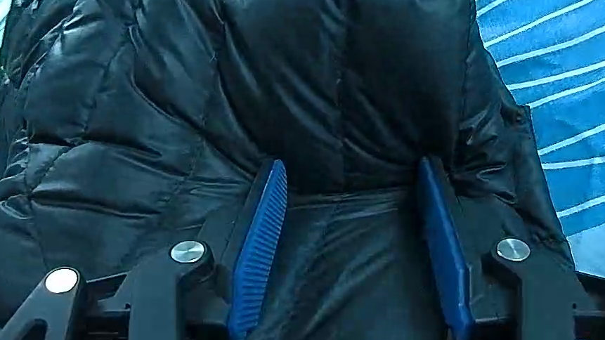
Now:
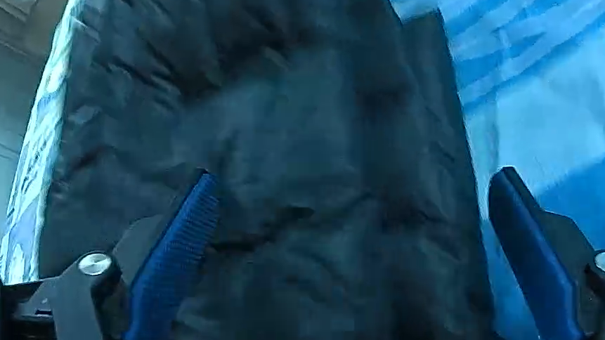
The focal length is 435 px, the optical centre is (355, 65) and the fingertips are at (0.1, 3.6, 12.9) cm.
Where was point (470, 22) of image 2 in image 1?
[555, 122]
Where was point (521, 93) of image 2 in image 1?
out of view
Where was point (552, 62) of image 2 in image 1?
out of view
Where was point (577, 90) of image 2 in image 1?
out of view
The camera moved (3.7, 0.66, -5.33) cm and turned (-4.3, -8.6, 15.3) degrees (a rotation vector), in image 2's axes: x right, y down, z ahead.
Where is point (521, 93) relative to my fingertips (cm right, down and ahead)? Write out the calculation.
In image 1: out of view, so can't triangulate
Depth ≈ 14.3 cm
Right of the camera ≈ 5.7 cm
Down from the camera ≈ 1.0 cm
Offset = (right, down, depth) − fingertips = (5.7, 1.0, 14.3) − (0.1, 3.6, 12.9) = (5.6, -2.6, 1.4) cm
Would the fingertips close on that exact spot? no
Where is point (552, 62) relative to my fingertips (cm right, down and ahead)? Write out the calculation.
In image 1: out of view, so can't triangulate
Depth ≈ 14.0 cm
Right of the camera ≈ 6.8 cm
Down from the camera ≈ -0.1 cm
Offset = (right, down, depth) − fingertips = (6.8, -0.1, 14.0) − (0.1, 3.6, 12.9) = (6.7, -3.7, 1.1) cm
Would the fingertips close on that exact spot? no
